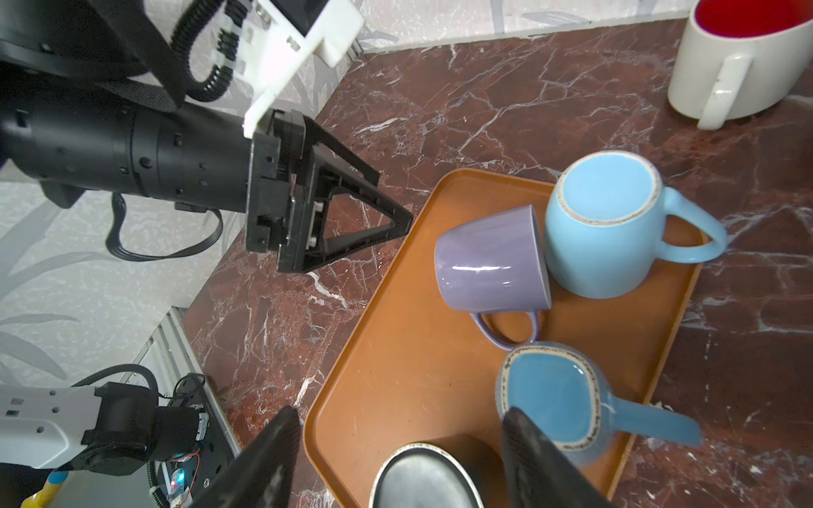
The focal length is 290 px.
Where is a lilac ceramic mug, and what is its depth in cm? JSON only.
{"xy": [489, 260], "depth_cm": 23.5}
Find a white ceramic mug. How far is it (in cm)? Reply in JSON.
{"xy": [724, 59], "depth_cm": 22.7}
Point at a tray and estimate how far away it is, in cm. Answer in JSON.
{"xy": [407, 388], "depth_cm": 31.0}
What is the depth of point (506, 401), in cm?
17.1
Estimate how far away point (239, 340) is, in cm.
48.6
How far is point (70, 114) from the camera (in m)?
0.136
